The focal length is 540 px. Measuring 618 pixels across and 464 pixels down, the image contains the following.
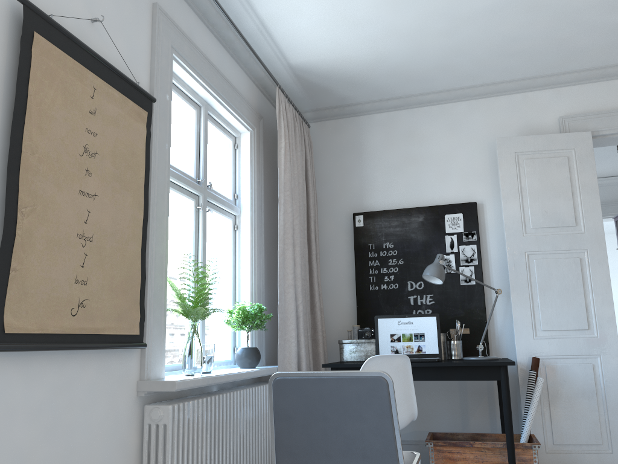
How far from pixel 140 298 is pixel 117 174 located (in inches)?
20.6

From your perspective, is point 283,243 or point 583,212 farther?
point 583,212

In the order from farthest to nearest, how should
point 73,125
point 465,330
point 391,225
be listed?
point 391,225
point 465,330
point 73,125

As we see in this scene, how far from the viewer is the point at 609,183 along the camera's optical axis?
6.60 metres

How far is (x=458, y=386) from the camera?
3888mm

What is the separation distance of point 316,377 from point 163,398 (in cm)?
99

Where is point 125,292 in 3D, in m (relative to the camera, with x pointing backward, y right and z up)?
(-2.17, -0.74, -0.20)

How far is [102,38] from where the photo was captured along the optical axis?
86.7 inches

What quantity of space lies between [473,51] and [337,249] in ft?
5.80

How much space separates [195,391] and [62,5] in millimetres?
1828

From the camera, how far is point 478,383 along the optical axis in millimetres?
3857

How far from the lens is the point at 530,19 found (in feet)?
10.8

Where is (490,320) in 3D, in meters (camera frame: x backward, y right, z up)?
(-3.90, 1.33, -0.57)

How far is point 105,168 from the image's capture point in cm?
210

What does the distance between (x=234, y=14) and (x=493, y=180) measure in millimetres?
2235

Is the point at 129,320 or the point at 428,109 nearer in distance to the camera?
the point at 129,320

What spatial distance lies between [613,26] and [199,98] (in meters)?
2.64

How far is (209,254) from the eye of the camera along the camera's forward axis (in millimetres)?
3255

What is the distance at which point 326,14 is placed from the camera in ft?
10.5

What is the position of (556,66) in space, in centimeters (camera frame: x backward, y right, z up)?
(-387, 179, 127)

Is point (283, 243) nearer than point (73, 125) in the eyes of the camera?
No

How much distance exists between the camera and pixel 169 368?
269cm

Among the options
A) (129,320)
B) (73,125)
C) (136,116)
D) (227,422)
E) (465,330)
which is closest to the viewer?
(73,125)
